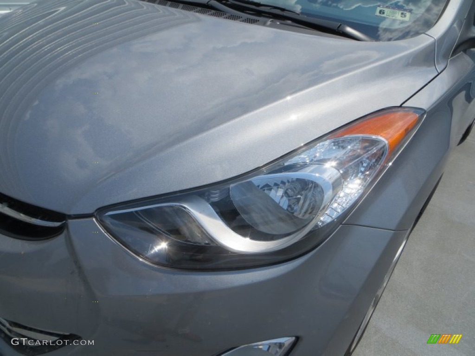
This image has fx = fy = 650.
How far off is the clear headlight housing at [265, 202] from pixel [459, 40]?
a: 0.94 m b: 2.07 m
a: 0.94 m
Say the depth of the inspection sticker.
a: 1.87 m b: 0.21 m c: 0.90 m d: 0.43 m
a: 1.87 m
I need to know which of pixel [353, 300] and pixel [459, 40] is farther from the camera.
a: pixel [459, 40] b: pixel [353, 300]
a: pixel [459, 40]
Judge whether the clear headlight housing lies more than 0.6 m away from the camera.
a: Yes b: No
a: Yes
Which is farther out, pixel [368, 103] or pixel [407, 284]?
a: pixel [368, 103] b: pixel [407, 284]
b: pixel [407, 284]
